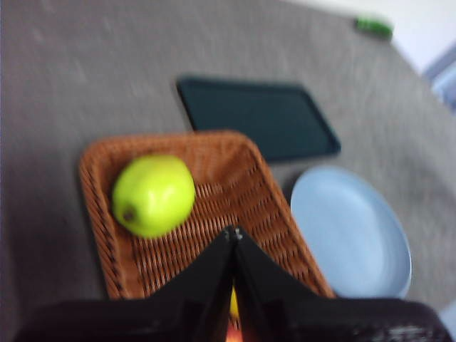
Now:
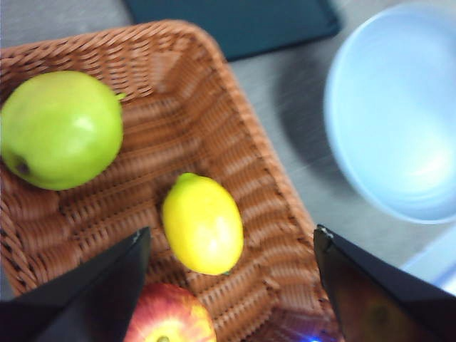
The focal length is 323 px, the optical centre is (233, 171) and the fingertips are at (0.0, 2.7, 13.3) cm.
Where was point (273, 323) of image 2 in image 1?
out of view
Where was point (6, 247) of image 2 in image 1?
[112, 271]
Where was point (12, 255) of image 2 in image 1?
[116, 278]
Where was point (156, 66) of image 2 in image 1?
[213, 161]
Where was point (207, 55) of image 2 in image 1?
[252, 156]
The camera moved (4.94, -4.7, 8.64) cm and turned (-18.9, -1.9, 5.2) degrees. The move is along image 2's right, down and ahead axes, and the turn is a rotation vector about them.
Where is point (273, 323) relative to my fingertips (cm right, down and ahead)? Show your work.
Same point in image 1: out of view, so can't triangulate
Depth ≈ 27.8 cm
Right of the camera = (x − centre x) × depth / focal length = (273 − 233) × 27.8 / 323 = 3.4 cm
Down from the camera = (y − centre y) × depth / focal length = (323 − 171) × 27.8 / 323 = 13.1 cm
From the fingertips = (right, down, depth) − fingertips = (3.4, 13.1, 27.8) − (0.0, 2.7, 13.3) = (3.4, 10.4, 14.5) cm
Is that point where the fingertips would close? no
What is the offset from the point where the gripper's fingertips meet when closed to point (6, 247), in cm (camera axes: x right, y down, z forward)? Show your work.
Same point in image 1: (112, 271)
Lens distortion: small
Without the rotation = (112, 271) rotated by (18.9, 1.9, -5.2) degrees = (134, 170)
Disparity in x = 134 − 6 = 128 px
Pixels from centre = 134 − 233 = -99 px
Depth = (focal length × move right − pixels from centre × move ahead) / disparity = (323 × 4.94 − (-99) × 8.64) / 128 = (1595.62 − (-855.36)) / 128 = 2450.98 / 128 = 19.1 cm
Right of the camera = (x − centre x) × depth / focal length = (6 − 233) × 19.1 / 323 = -13.4 cm
Down from the camera = (y − centre y) × depth / focal length = (247 − 171) × 19.1 / 323 = 4.5 cm
From the fingertips = (right, down, depth) − fingertips = (-13.4, 4.5, 19.1) − (0.0, 2.7, 13.3) = (-13.4, 1.8, 5.8) cm
Is that point where the fingertips would close? no
